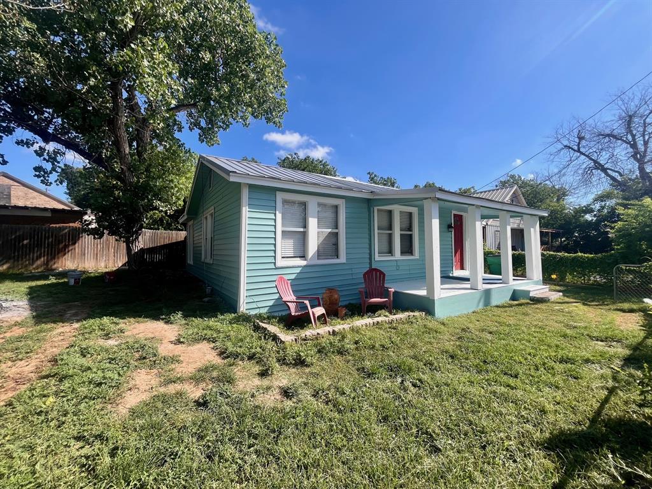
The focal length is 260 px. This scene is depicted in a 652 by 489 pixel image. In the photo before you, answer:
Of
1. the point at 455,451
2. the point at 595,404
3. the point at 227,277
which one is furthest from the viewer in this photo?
the point at 227,277

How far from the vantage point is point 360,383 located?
9.53 feet

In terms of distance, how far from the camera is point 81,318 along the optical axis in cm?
525

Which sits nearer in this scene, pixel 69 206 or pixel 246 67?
pixel 246 67

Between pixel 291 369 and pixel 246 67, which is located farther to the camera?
pixel 246 67

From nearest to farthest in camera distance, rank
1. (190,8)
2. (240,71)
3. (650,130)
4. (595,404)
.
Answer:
(595,404) < (190,8) < (240,71) < (650,130)

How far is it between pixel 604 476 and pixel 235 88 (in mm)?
15895

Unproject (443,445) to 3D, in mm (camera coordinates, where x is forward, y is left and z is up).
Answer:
(2006, -906, -1550)

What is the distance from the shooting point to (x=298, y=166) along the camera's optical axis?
36.5 metres

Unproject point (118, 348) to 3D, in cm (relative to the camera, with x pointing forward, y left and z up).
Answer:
(376, 299, -150)

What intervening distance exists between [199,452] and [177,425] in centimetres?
43

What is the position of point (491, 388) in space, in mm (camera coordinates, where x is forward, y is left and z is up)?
(2791, -1780, -1541)

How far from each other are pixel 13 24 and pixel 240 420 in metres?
13.0

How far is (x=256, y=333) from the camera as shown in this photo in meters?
4.34

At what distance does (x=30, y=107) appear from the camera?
404 inches

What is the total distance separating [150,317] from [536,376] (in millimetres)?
6520

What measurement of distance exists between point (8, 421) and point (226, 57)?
1495cm

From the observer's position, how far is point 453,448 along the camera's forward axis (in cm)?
198

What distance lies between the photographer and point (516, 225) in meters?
18.4

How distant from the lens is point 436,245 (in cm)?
562

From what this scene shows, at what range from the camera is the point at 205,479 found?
172 centimetres

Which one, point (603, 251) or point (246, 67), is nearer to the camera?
point (246, 67)

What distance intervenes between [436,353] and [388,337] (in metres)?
0.79
